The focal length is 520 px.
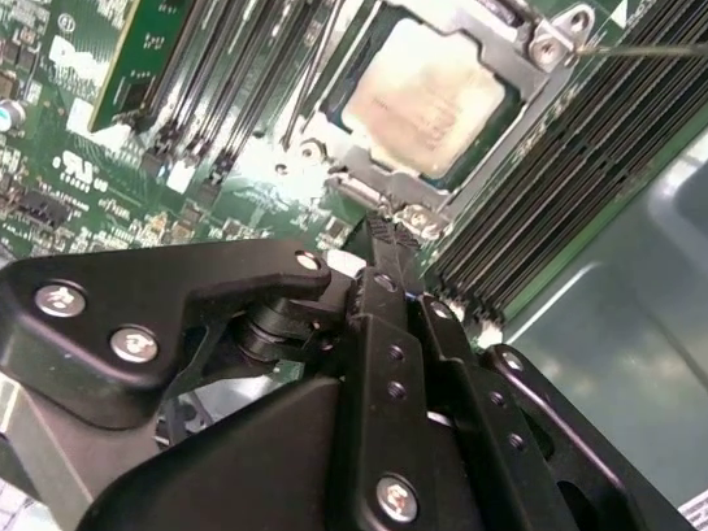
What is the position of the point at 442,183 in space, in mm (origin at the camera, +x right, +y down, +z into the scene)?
(32, -30, 189)

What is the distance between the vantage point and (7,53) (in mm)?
168

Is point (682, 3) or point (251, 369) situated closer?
point (251, 369)

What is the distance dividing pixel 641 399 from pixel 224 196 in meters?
0.16

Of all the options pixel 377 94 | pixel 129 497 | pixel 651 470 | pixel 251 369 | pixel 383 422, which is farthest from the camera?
pixel 377 94

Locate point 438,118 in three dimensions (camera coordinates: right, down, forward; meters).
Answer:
(0.028, -0.049, 0.173)

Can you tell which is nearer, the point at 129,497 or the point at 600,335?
the point at 129,497

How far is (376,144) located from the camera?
0.18 meters

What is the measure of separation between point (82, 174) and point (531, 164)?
166 millimetres

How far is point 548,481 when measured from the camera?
0.08 metres

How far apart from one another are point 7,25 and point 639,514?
0.704ft

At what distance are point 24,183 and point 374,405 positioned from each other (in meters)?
0.18

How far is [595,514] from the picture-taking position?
9.5 centimetres

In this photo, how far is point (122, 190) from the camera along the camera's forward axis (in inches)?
7.64

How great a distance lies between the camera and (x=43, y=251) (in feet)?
0.68

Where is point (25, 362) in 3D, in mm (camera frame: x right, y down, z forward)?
(-41, 12, 63)

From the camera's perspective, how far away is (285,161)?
18.7 centimetres

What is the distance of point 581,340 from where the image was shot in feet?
0.62

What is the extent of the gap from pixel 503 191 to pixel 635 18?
0.07 m

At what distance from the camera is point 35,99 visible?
0.18 m

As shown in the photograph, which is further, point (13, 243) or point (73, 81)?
point (13, 243)

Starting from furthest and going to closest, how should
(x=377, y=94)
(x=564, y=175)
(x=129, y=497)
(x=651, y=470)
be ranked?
(x=564, y=175) > (x=377, y=94) > (x=651, y=470) > (x=129, y=497)

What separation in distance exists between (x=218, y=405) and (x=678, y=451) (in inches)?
8.30
